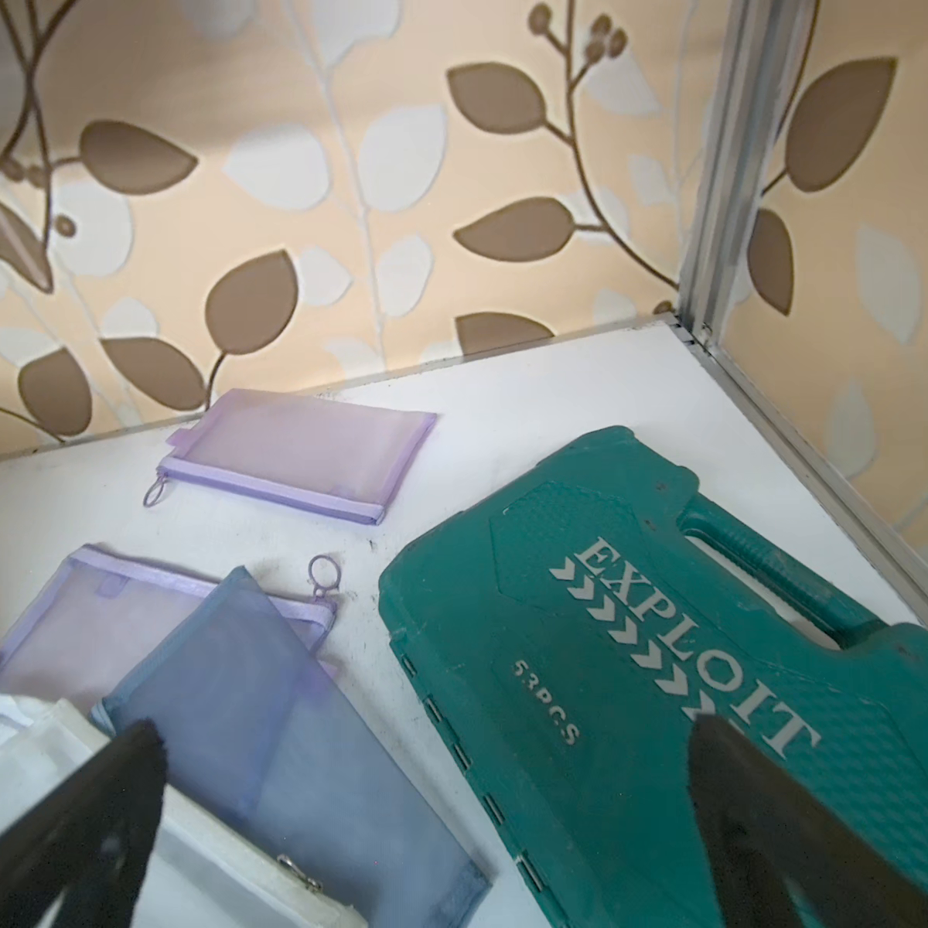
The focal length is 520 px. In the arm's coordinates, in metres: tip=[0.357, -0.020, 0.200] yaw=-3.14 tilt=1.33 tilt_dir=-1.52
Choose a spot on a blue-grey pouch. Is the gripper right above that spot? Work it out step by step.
Blue-grey pouch: pixel (272, 724)
Spot straight below the gripper: below the picture
Gap right in the picture ≈ -0.111 m
Gap up in the picture ≈ 0.084 m
Picture right, in the arm's axes = (cos(yaw), sin(yaw)) = (cos(-3.14), sin(-3.14)) = (-1.000, -0.002)
Picture up, in the arm's axes = (-sin(yaw), cos(yaw)) = (0.002, -1.000)
Move = gap right × picture right + gap up × picture up = -0.111 × (-1.000, -0.002) + 0.084 × (0.002, -1.000) = (0.111, -0.084) m
New position = tip + move = (0.357, -0.020) + (0.111, -0.084) = (0.468, -0.104) m
Length of the move = √(0.111² + (-0.084)²) = 0.139 m
Lined up (within 0.02 m)? 0.139 ≥ 0.02, so no
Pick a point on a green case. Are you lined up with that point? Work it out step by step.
Green case: pixel (707, 642)
Spot straight below the gripper: below the picture
Gap right in the picture ≈ 0.109 m
Gap up in the picture ≈ 0.091 m
Picture right, in the arm's axes = (cos(yaw), sin(yaw)) = (cos(-3.14), sin(-3.14)) = (-1.000, -0.002)
Picture up, in the arm's axes = (-sin(yaw), cos(yaw)) = (0.002, -1.000)
Move = gap right × picture right + gap up × picture up = 0.109 × (-1.000, -0.002) + 0.091 × (0.002, -1.000) = (-0.109, -0.091) m
New position = tip + move = (0.357, -0.020) + (-0.109, -0.091) = (0.248, -0.111) m
Length of the move = √((-0.109)² + (-0.091)²) = 0.142 m
Lined up (within 0.02 m)? 0.142 ≥ 0.02, so no
